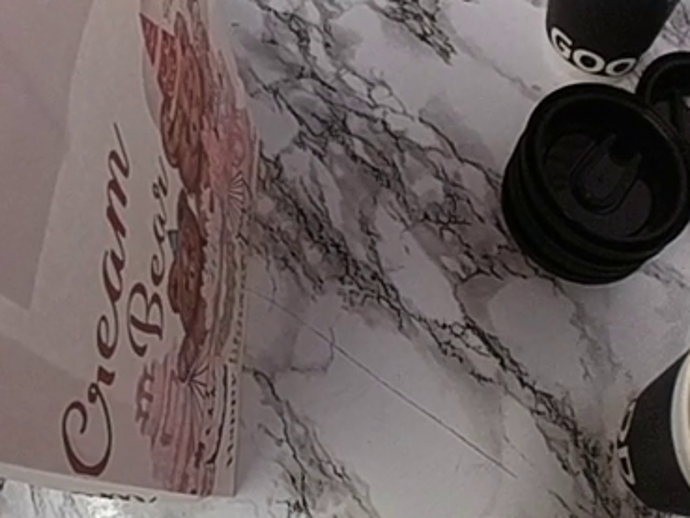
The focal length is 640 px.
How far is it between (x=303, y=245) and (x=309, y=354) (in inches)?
2.35

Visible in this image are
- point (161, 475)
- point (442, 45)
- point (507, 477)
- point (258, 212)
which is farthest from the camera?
point (442, 45)

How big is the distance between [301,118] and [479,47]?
12.3 centimetres

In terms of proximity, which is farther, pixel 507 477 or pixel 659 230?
pixel 507 477

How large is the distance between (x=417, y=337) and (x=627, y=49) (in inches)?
7.85

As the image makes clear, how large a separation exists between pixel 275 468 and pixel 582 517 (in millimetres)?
154

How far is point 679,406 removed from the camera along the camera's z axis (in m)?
0.204

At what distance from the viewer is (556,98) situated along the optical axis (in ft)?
0.970

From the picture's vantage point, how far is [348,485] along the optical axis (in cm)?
29.9

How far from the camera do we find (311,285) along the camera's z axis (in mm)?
338

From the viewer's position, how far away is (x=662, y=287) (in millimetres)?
325

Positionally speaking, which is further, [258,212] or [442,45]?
[442,45]

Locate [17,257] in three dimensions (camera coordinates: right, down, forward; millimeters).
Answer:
(-56, 0, 101)

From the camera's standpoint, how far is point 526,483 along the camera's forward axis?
29.4 cm

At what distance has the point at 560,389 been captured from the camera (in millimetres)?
309

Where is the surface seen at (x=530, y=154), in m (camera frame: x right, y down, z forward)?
(0.086, -0.047, 0.287)

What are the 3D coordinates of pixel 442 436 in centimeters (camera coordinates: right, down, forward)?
(4.9, 8.5, 30.5)

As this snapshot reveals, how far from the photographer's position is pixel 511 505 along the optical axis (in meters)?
0.290

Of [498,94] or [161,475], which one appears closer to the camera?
[161,475]

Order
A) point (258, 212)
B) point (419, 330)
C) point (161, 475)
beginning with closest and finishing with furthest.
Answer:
1. point (161, 475)
2. point (419, 330)
3. point (258, 212)

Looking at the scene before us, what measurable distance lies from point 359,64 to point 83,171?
0.288m

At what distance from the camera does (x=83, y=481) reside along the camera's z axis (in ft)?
0.441

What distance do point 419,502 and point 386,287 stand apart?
110mm
